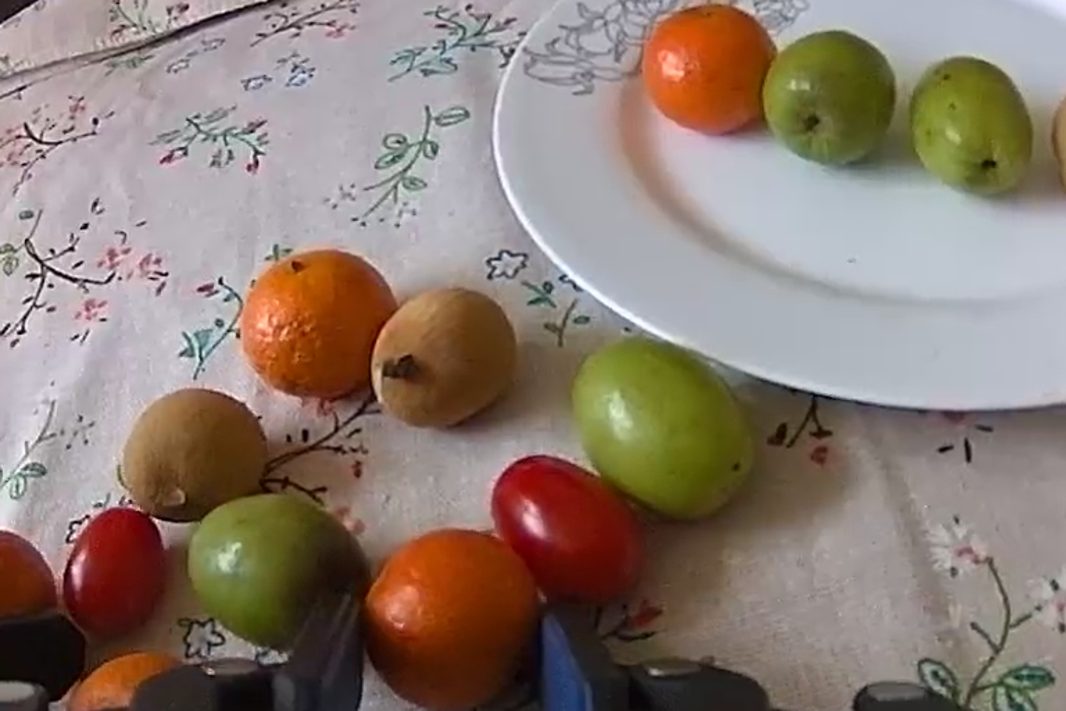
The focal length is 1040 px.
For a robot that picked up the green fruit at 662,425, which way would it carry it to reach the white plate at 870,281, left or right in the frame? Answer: right
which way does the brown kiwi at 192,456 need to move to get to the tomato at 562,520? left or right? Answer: right
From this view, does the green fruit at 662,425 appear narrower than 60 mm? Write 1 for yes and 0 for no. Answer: 1
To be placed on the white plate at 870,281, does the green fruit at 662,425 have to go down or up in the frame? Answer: up
